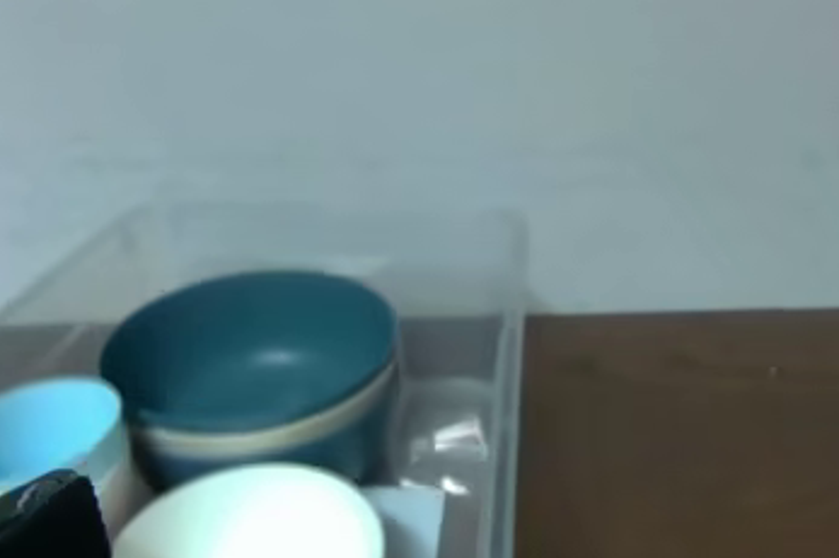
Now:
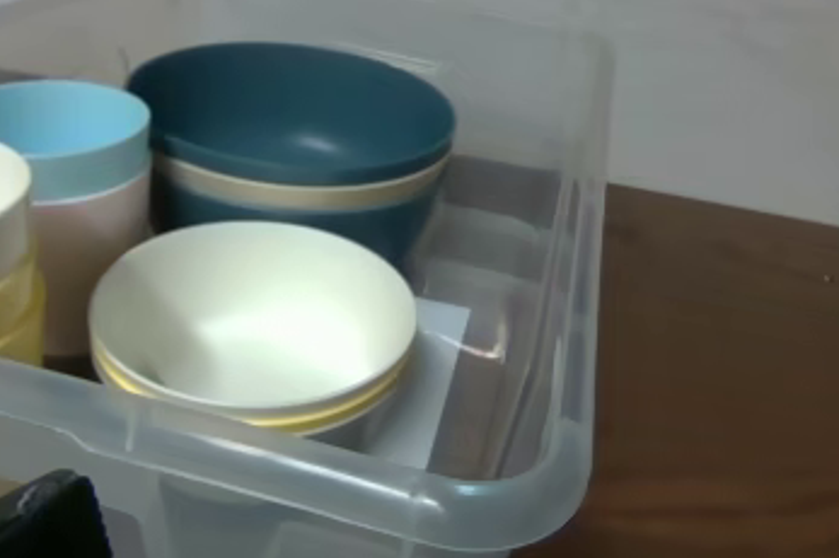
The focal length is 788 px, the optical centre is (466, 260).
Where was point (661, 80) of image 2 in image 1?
[583, 218]
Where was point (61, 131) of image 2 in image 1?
[44, 440]
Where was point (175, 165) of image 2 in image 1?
[152, 435]
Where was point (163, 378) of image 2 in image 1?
out of view
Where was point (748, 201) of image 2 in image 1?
[691, 305]
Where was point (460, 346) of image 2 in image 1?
[440, 530]
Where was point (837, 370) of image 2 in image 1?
[792, 469]
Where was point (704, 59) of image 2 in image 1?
[617, 192]
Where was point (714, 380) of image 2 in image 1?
[679, 507]
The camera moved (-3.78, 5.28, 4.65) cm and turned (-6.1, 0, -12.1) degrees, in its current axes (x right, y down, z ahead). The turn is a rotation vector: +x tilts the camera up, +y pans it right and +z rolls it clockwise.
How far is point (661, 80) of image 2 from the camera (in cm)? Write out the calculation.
In image 1: (583, 218)
Lens distortion: small
Corrected for the turn = (583, 218) rotated by (6.1, 0, 12.1) degrees = (599, 160)
Disparity in y = 160 - 80 = 80 px
Pixels from centre = 160 - 260 = -100 px
Depth = (focal length × move down - pixels from centre × move ahead) / disparity = (788 × 5.28 - (-100) × 4.65) / 80 = (4160.64 - (-465)) / 80 = 4625.64 / 80 = 57.8 cm
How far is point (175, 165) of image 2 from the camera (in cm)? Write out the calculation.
In image 1: (152, 435)
Lens distortion: small
Corrected for the turn = (152, 435) rotated by (6.1, 0, 12.1) degrees = (136, 281)
Disparity in y = 281 - 165 = 116 px
Pixels from centre = 281 - 260 = 21 px
Depth = (focal length × move down - pixels from centre × move ahead) / disparity = (788 × 5.28 - 21 × 4.65) / 116 = (4160.64 - 97.65) / 116 = 4062.99 / 116 = 35.0 cm
